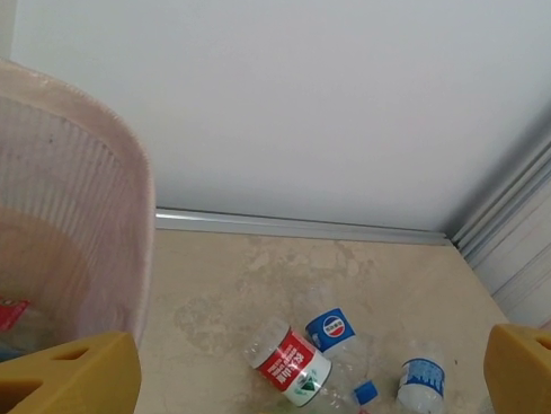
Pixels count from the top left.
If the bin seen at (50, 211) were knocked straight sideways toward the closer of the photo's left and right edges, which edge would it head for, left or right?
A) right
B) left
B) left
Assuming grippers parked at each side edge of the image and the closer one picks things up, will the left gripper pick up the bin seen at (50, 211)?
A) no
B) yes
B) yes
